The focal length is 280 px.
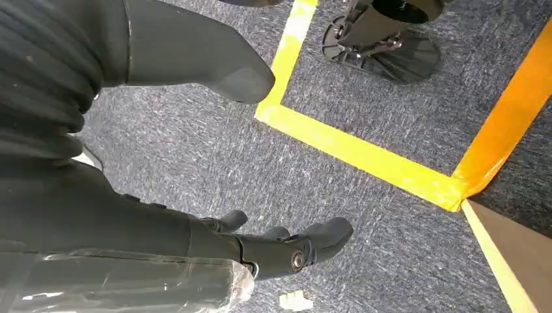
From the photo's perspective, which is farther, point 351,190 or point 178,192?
point 178,192

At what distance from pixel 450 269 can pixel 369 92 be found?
384 millimetres

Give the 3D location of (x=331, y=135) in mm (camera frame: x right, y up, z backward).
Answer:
(124, 50, -632)

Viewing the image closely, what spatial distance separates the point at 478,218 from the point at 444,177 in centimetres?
18.6

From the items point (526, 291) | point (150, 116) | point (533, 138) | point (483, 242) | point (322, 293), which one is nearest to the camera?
point (526, 291)

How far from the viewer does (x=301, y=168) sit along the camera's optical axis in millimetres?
670

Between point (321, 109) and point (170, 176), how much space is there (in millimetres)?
517

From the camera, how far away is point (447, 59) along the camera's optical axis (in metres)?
0.520

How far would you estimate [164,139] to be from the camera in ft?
2.887

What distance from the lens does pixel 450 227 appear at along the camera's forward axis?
1.752 ft

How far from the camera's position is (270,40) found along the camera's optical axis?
2.270 feet

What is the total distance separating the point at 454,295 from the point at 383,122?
0.362 meters

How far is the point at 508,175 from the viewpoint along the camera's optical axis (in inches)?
19.14

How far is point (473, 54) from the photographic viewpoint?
1.643 ft

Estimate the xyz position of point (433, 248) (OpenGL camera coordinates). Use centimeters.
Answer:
(30.9, -17.6, -54.9)

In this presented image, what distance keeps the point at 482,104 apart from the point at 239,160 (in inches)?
21.22

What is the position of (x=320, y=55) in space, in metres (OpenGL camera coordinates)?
(0.100, 0.233, -0.635)

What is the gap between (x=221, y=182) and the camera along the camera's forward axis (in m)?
0.781

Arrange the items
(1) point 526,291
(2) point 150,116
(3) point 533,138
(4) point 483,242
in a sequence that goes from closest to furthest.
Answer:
(1) point 526,291 < (4) point 483,242 < (3) point 533,138 < (2) point 150,116

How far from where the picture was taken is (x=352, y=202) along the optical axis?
61.9cm

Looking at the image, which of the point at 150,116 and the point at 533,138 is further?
the point at 150,116

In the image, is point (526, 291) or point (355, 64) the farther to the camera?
point (355, 64)

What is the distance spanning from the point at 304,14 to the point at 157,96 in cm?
52.0
